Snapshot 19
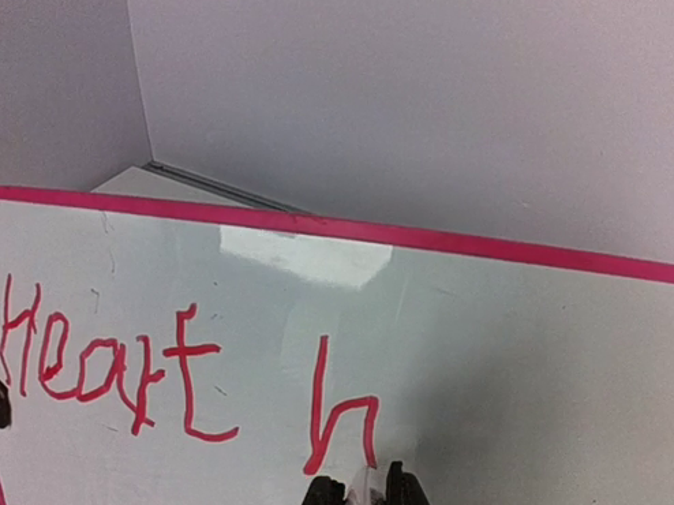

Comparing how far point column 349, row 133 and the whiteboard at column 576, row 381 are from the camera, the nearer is the whiteboard at column 576, row 381.
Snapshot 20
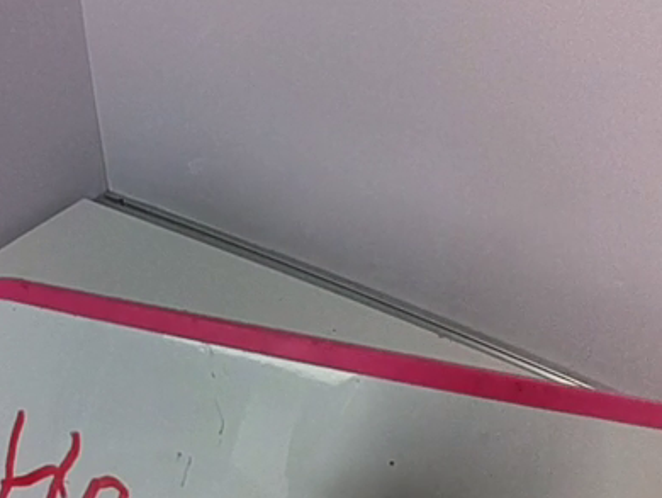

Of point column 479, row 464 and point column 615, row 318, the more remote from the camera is point column 615, row 318.
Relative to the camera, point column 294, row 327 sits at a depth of 0.519 m.
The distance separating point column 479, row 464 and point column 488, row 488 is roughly 0.006 m.
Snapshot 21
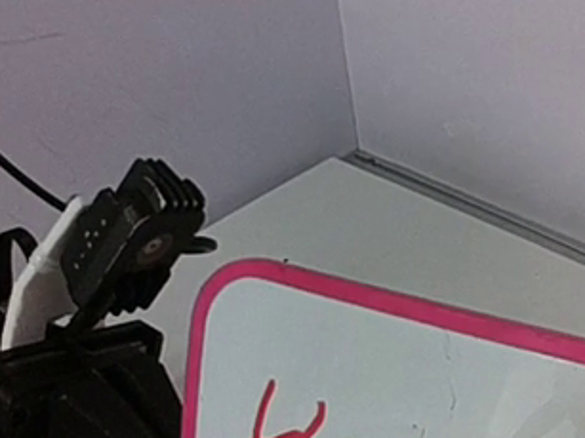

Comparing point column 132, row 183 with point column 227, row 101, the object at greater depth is point column 227, row 101.
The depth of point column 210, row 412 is 0.214 m.
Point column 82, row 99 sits 0.610 m from the camera.
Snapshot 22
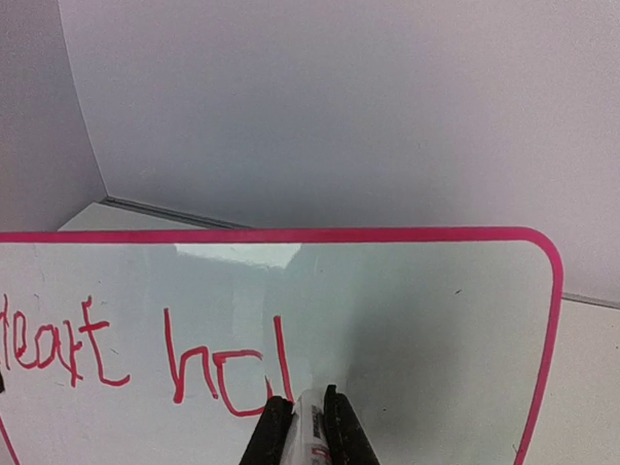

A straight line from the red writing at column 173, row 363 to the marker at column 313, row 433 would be 0.093 m long.
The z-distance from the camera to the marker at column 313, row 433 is 0.080 m.
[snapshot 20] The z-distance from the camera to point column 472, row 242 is 0.525 m.
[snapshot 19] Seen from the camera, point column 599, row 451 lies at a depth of 0.125 m.
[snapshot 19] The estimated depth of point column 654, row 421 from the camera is 0.121 m.
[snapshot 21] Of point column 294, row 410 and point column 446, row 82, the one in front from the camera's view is point column 294, row 410.
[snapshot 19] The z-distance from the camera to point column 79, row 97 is 0.623 m.
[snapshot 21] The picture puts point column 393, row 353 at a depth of 0.178 m.
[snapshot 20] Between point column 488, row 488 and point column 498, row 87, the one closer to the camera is point column 488, row 488.
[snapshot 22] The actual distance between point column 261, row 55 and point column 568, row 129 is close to 0.410 m.
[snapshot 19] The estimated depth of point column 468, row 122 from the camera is 0.460 m.
